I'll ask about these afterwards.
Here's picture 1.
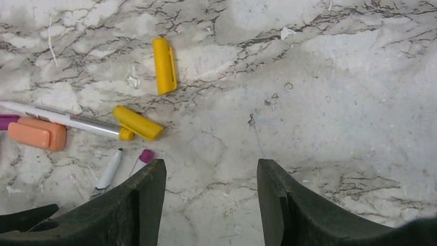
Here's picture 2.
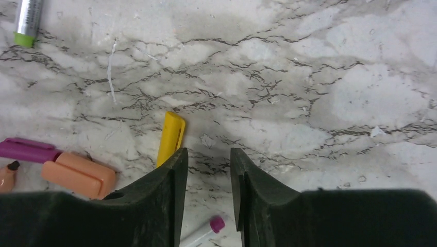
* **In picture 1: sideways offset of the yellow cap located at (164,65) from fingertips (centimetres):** left 3.7
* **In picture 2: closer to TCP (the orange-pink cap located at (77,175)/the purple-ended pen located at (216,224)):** purple-ended pen
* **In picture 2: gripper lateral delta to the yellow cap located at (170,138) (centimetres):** left 2.7
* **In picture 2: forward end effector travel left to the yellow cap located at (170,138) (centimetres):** 1.1
